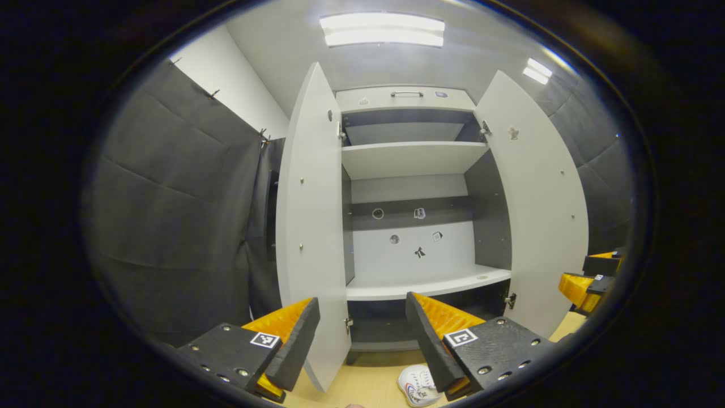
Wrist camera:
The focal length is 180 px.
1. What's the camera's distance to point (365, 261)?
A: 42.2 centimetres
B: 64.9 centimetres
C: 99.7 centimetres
B
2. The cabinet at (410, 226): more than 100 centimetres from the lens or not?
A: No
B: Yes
A
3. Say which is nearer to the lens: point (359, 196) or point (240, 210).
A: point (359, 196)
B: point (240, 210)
A
